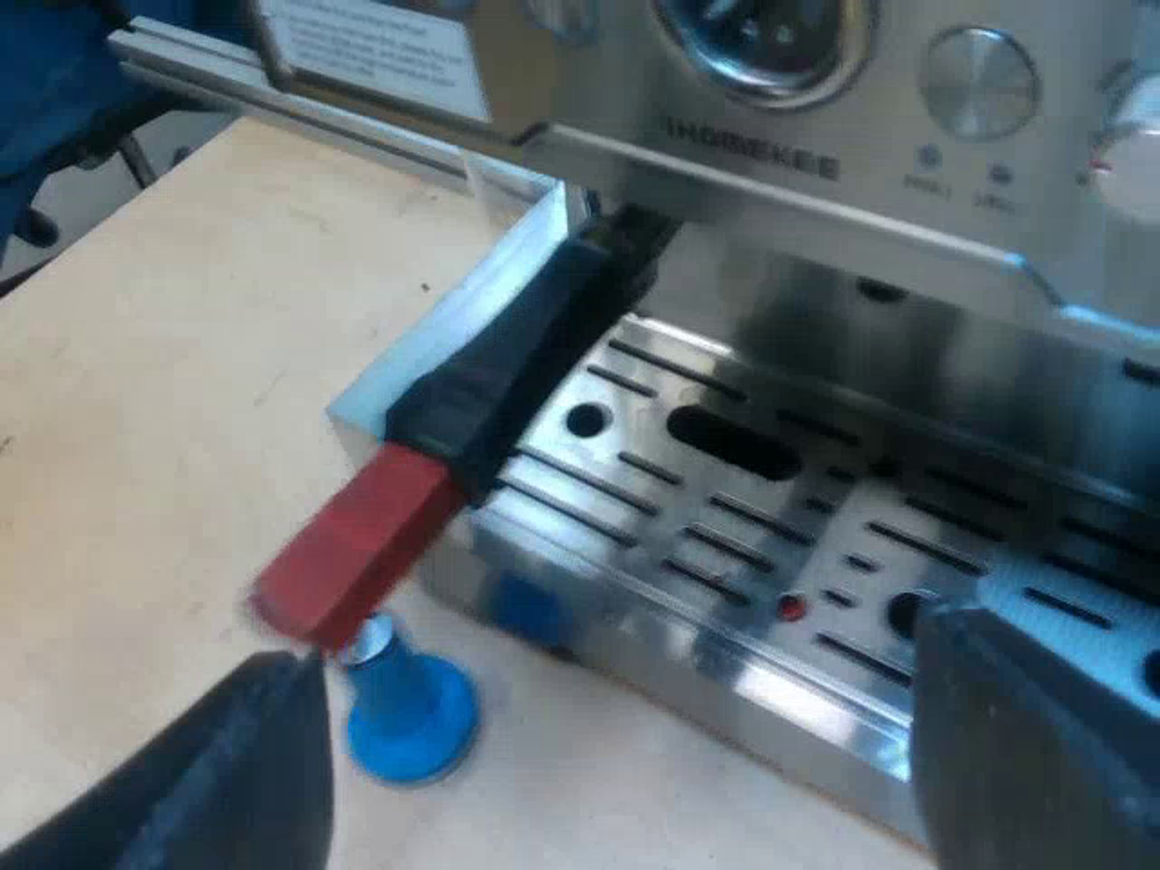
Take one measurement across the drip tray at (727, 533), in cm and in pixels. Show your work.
Physical size ≈ 13.4 cm
Edges: (738, 743), (904, 419)
Size in pixels = √((904 − 738)² + (743 − 419)²) = 364 px
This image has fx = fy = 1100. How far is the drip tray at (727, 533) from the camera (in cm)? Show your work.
Distance from the camera = focal length × physical size ÷ size in pixels = 1100 × 13.4 ÷ 364 = 40.5 cm
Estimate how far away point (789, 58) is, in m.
0.201
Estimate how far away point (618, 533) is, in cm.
40.1
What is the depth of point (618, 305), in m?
0.291
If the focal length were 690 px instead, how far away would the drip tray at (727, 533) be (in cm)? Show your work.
Distance from the camera = focal length × physical size ÷ size in pixels = 690 × 13.4 ÷ 364 = 25.4 cm
